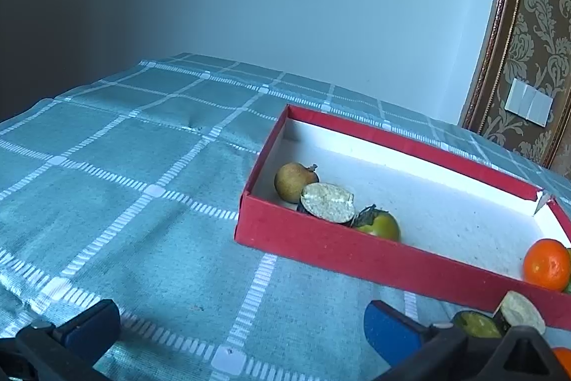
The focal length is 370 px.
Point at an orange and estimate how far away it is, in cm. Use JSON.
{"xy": [548, 262], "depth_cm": 20.4}
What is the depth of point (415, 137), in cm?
48.5
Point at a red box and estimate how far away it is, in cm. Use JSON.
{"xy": [471, 219], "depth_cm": 30.0}
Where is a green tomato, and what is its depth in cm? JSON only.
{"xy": [384, 226], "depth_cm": 20.3}
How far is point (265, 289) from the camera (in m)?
0.19
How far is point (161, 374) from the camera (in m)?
0.14
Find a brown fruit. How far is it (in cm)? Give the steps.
Pixel: (293, 176)
Edge pixels: (278, 196), (306, 167)
Apparent size = sqrt((306 - 278)**2 + (196 - 167)**2) = 40 px
Real size ~ 2.8 cm
Distance from the camera = focal length * real size / apparent size = 370 * 2.8 / 40 = 25.9 cm
